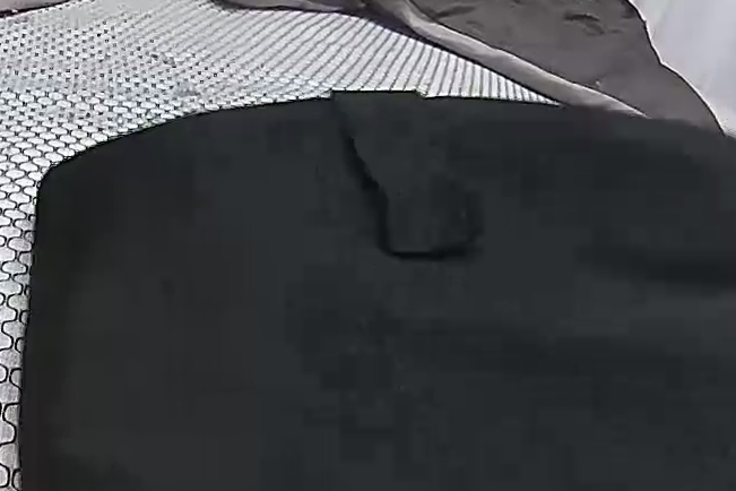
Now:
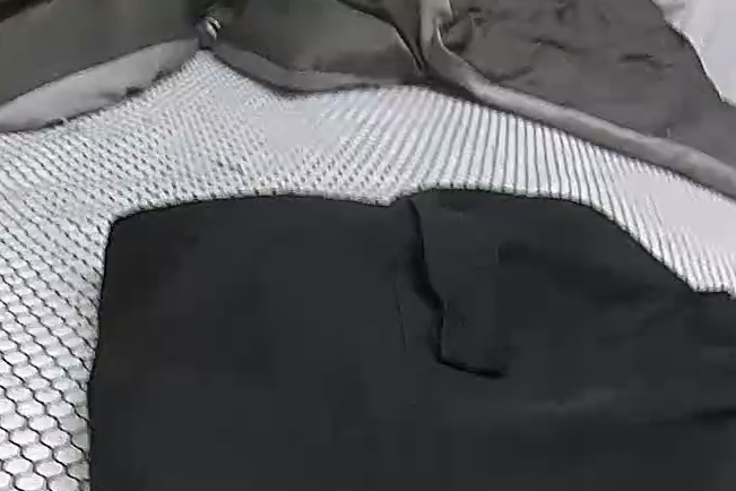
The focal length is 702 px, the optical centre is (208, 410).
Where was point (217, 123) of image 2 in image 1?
[159, 26]
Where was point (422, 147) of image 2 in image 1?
[351, 63]
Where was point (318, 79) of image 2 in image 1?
out of view
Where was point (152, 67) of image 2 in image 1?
out of view
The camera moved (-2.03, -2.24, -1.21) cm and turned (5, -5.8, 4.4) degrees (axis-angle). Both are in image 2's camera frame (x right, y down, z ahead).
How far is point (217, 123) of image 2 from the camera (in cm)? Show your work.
Same point in image 1: (159, 26)
Lens distortion: too large to triangulate
Depth by eye ≈ 50.1 cm
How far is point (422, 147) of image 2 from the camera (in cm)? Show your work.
Same point in image 1: (351, 63)
Lens distortion: too large to triangulate
Depth by eye ≈ 50.7 cm
